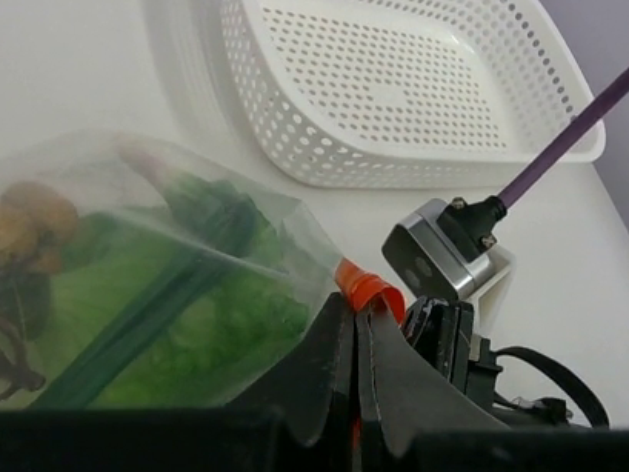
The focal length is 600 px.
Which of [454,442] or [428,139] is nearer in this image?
[454,442]

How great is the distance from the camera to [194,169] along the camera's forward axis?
1.315 ft

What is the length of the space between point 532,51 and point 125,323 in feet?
1.59

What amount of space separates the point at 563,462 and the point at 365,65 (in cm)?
53.8

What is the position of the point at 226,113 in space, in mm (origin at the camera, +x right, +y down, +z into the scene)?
(-63, -90, 441)

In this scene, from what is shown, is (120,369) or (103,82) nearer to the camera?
(120,369)

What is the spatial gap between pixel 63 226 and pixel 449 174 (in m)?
0.27

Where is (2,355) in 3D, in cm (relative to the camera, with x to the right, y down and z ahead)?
(-15.2, 5.8, 30.1)

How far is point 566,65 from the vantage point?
1.869 ft

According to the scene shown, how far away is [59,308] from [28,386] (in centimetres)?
4.2

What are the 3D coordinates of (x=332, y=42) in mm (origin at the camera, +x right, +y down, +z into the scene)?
(17, -173, 534)

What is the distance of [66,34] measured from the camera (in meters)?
0.41

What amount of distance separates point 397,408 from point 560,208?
570mm

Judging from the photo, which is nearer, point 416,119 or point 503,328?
point 503,328

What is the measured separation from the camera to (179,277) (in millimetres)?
343

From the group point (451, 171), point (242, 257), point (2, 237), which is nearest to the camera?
point (2, 237)

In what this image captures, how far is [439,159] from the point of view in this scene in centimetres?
39.9

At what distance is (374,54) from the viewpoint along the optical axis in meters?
0.56

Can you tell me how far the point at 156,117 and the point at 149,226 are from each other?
0.300 ft

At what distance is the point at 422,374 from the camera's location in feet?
0.30

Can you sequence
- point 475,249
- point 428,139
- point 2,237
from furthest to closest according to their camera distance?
point 428,139 → point 2,237 → point 475,249

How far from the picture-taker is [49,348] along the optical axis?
31.0cm

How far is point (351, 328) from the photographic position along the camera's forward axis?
0.12 m
